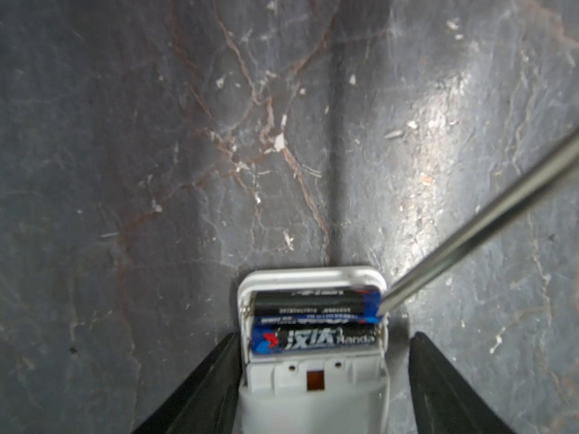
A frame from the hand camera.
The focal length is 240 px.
[request] Counting pixel rows from the top of the image, which of the remote at <311, 398> or the batteries at <314, 323> has the higher row index?
[reply] the remote
[request] Reading the image from its top edge downward, does the batteries at <314, 323> come before the remote at <311, 398>?
[reply] yes
